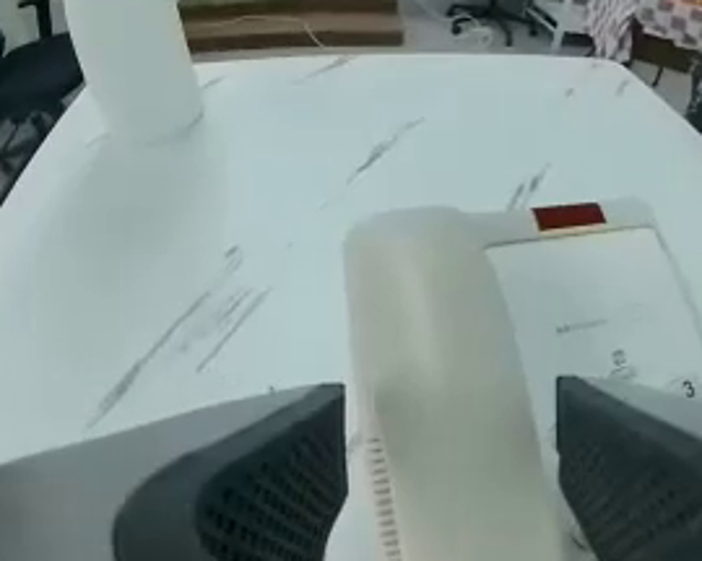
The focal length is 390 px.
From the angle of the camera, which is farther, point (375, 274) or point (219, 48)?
point (219, 48)

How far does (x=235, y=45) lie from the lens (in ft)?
6.736

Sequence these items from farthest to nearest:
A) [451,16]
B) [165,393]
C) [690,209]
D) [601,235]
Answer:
1. [451,16]
2. [690,209]
3. [165,393]
4. [601,235]

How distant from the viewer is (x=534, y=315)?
151 millimetres

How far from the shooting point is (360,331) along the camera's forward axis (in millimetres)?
148

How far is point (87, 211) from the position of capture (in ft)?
0.944

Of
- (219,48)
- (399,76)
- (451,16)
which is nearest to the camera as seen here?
(399,76)

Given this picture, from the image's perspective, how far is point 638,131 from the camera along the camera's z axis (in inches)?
12.47

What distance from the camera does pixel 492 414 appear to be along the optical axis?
11.8 cm

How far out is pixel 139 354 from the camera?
222mm

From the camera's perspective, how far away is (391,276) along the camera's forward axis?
0.147m

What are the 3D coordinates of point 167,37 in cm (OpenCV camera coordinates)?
(-16.5, -19.4, 29.0)

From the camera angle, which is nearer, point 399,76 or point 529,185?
point 529,185

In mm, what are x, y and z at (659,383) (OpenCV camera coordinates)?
(128, 51, 137)

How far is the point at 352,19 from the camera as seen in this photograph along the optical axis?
82.74 inches

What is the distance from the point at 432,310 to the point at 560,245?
3.01 inches

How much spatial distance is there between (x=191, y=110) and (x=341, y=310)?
0.245m

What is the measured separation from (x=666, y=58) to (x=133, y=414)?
2.213 m

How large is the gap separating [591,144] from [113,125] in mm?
446

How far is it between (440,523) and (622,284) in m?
0.129

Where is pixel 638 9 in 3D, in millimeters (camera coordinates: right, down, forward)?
(1200, -1162, 1124)

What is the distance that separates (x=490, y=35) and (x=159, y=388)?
2.763 meters

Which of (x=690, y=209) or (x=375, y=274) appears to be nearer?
(x=375, y=274)
